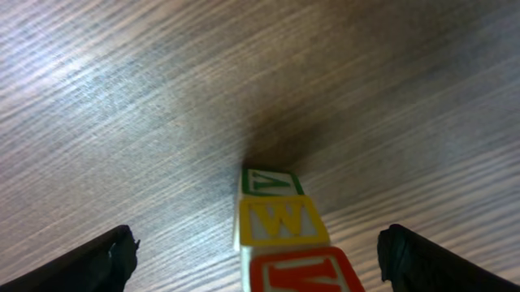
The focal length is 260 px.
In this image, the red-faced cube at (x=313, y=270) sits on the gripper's right.
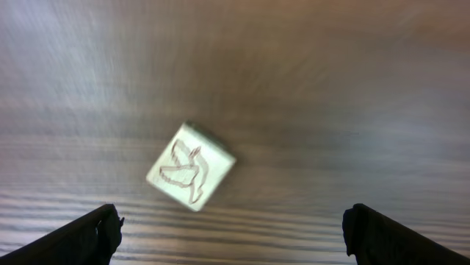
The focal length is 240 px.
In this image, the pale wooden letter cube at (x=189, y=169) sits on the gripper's left.
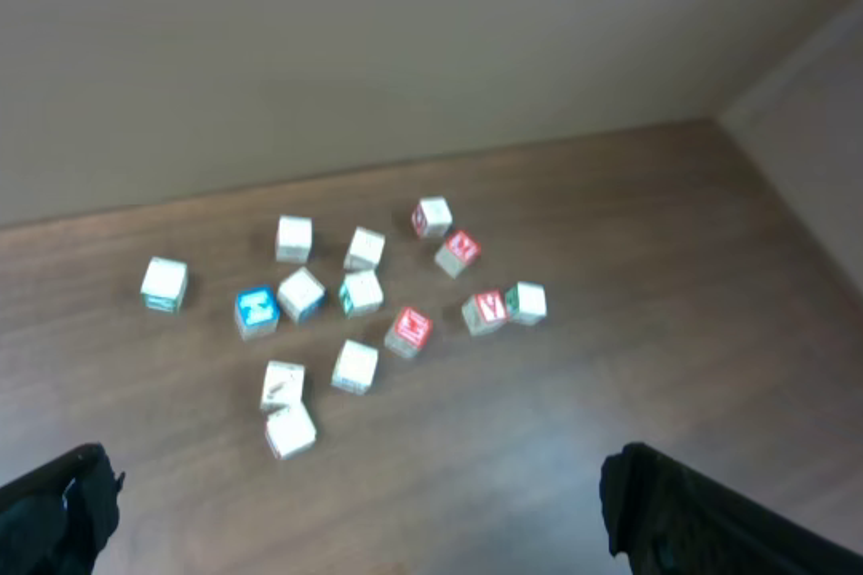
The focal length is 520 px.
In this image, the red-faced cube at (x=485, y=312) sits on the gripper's right.
